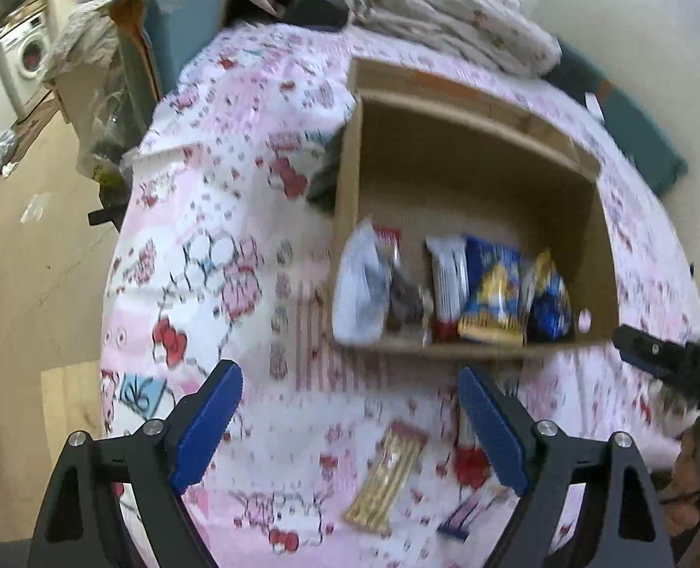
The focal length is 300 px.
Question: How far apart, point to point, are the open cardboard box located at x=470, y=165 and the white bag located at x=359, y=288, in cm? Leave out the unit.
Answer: 19.7

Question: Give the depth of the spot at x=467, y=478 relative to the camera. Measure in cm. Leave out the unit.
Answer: 21.7

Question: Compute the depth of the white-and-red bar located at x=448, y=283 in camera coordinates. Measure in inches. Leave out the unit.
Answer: 10.9

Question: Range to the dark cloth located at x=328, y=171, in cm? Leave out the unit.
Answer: 29.6

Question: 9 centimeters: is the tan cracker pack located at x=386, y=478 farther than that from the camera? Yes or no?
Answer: yes

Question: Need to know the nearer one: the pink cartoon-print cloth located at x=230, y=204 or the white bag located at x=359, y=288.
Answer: white bag

